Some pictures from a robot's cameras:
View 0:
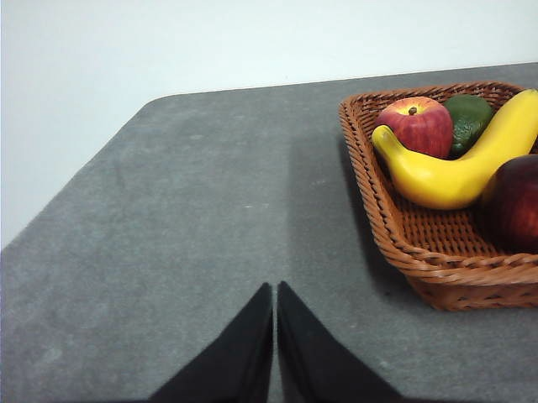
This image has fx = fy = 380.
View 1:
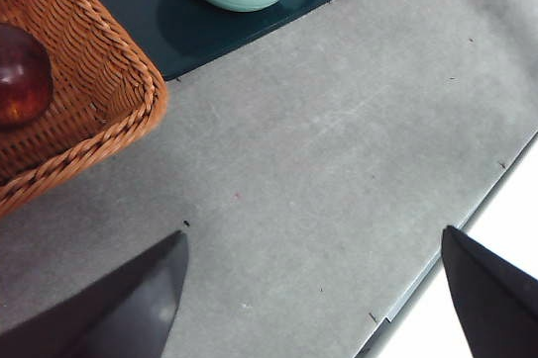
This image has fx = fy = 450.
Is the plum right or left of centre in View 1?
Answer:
left
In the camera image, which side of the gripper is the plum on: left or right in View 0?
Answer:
right
